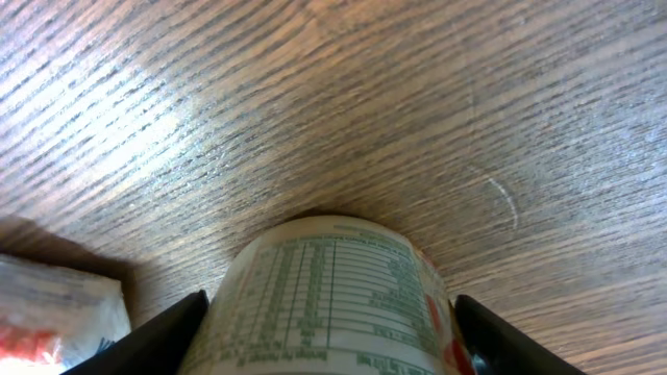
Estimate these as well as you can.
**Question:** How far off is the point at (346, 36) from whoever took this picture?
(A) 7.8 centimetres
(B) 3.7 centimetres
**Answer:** (A) 7.8 centimetres

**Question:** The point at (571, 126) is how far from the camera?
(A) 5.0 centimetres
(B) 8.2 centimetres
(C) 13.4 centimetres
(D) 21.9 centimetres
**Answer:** (B) 8.2 centimetres

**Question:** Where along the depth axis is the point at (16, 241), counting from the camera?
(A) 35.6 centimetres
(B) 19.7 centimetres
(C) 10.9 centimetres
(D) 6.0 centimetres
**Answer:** (C) 10.9 centimetres

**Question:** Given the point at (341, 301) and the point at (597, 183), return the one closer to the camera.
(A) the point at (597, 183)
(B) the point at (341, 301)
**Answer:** (B) the point at (341, 301)

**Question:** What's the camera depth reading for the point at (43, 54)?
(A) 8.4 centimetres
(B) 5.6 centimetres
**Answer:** (A) 8.4 centimetres

